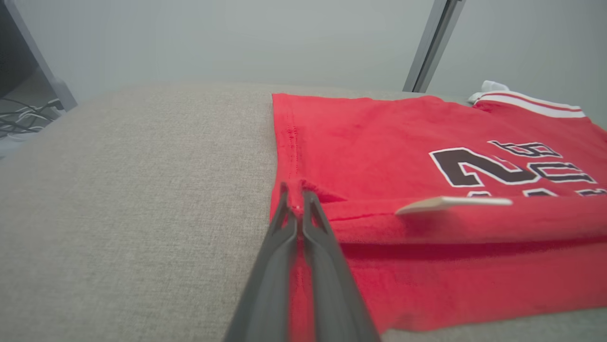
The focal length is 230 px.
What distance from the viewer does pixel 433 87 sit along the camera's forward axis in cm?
62.4

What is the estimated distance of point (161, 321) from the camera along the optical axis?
11.1cm

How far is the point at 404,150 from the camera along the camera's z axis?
7.82 inches

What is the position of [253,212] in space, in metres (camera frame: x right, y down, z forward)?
(-0.033, 0.031, 0.158)

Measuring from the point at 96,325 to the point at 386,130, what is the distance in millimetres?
240

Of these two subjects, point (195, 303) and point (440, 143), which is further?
point (440, 143)

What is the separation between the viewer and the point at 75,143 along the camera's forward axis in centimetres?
21.4

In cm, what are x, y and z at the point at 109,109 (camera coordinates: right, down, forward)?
(-22.6, -6.7, 26.6)

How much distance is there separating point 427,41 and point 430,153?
48.9cm

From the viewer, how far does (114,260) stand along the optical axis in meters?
0.13

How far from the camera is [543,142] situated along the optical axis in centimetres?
22.9

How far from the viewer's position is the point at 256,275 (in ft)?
0.21

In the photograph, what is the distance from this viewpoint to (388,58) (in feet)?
1.86

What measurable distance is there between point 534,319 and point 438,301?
5.3 cm

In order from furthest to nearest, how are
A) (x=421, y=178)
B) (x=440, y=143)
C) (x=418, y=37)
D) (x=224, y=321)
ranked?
(x=418, y=37) > (x=440, y=143) > (x=421, y=178) > (x=224, y=321)

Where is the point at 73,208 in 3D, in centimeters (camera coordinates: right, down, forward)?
(-15.8, 3.0, 15.6)

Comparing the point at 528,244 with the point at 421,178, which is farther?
the point at 421,178

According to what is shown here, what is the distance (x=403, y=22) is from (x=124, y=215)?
24.17 inches

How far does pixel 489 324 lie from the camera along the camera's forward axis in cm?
10.7

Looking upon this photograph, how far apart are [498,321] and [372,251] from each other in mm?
68

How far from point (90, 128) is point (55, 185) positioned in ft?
0.28

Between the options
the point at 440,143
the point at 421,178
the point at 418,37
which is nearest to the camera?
the point at 421,178

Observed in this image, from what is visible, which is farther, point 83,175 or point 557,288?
point 83,175
